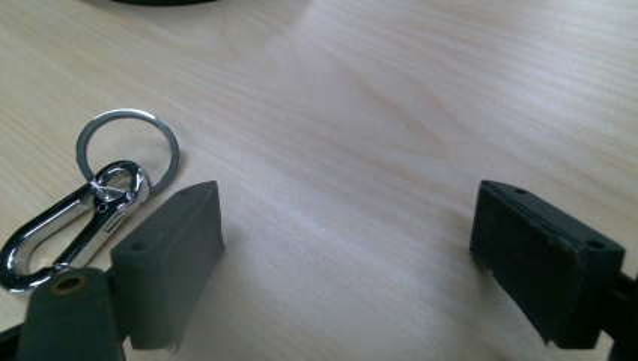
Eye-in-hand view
Q1. Can you estimate how far the point at (504, 227) is from the point at (71, 200) (millimeters)? Roughly is fine. Reply in plain English.
A1. ~124 mm

Q2. How much deeper does the point at (71, 200) sit in the image than the point at (504, 227) (millimeters)? Roughly is fine. Reply in plain English.
A2. Looks like 25 mm.

Q3. I'm wondering how far the point at (614, 87) is from the point at (166, 50). Measure in millimeters. Roughly is fine. Reply in plain English.
A3. 192 mm

Q4. Estimate the true distance between the point at (199, 274) and the point at (15, 178). Measure in millimeters. Roughly is fine. Reply in plain English.
A4. approx 91 mm

Q5. Work out how much farther the point at (614, 87) lies from the camera than the point at (577, 342) does. Measure in millimeters. Roughly is fine. Reply in plain English.
A5. 71 mm behind.

Q6. How far does the camera sit from the point at (166, 50) (millimeters)? Roughly is fine. Reply in plain English.
A6. 145 mm, roughly.

Q7. depth check: the point at (15, 178) beyond the point at (199, 274)?
A7. Yep.

